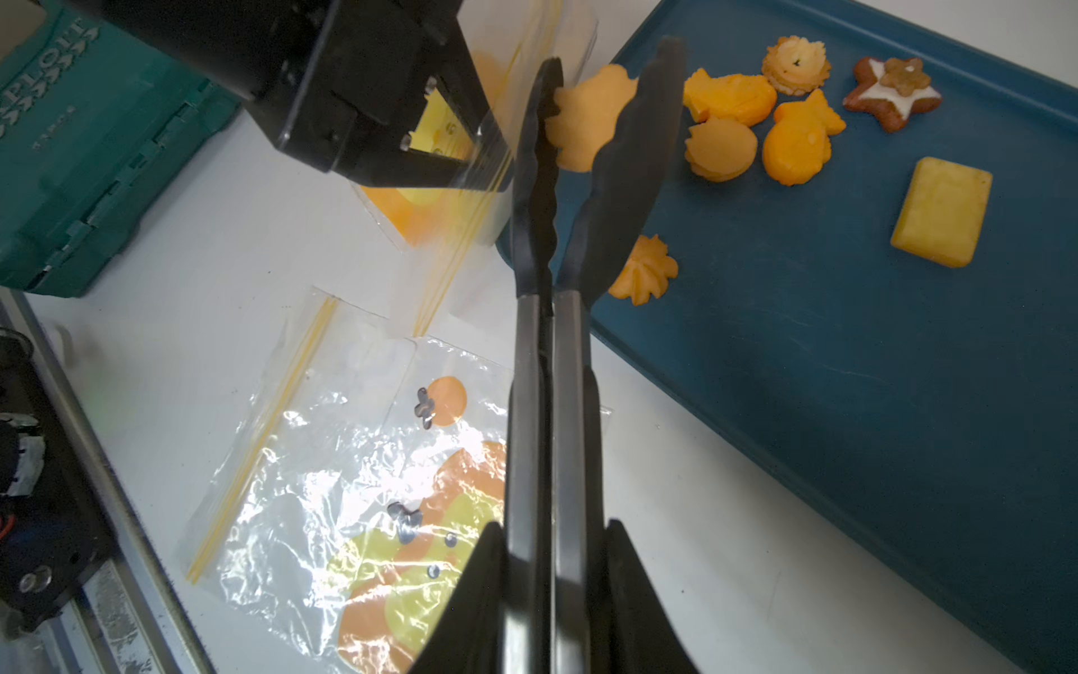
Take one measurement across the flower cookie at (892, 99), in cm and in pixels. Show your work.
True span ≈ 4.7 cm
Opposite edges: (867, 57), (906, 123)
Apparent span = √((906 - 867)² + (123 - 57)²) = 77 px
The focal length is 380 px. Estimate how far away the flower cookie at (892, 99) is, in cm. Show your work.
Depth = focal length · true span / apparent span = 380 · 4.7 / 77 = 23.2 cm
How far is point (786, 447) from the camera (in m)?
0.200
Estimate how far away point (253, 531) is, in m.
0.232
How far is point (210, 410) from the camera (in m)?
0.258
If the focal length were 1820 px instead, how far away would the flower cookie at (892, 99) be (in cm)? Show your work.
Depth = focal length · true span / apparent span = 1820 · 4.7 / 77 = 111.1 cm
